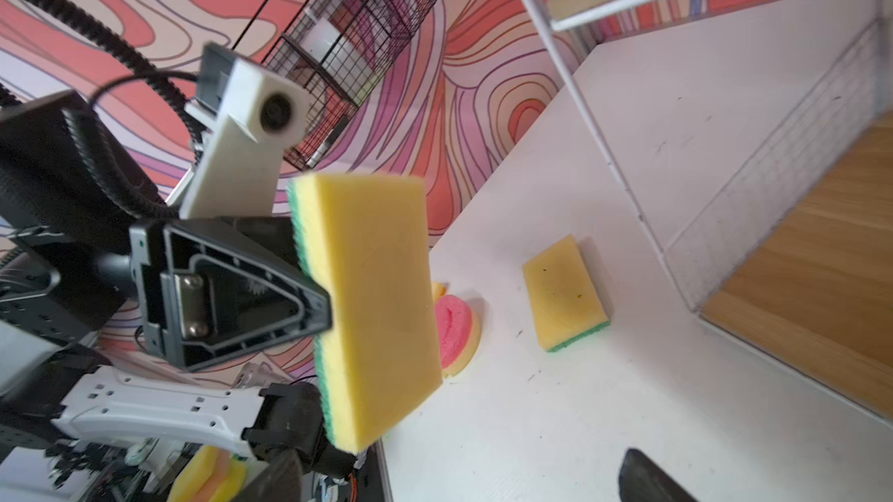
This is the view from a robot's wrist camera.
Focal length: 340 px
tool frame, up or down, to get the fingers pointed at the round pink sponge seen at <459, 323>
down
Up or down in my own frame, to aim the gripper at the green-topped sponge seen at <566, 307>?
down
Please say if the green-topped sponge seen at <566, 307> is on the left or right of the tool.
right
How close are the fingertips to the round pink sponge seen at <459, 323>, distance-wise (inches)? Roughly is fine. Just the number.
13
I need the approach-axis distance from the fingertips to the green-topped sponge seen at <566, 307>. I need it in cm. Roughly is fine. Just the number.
24
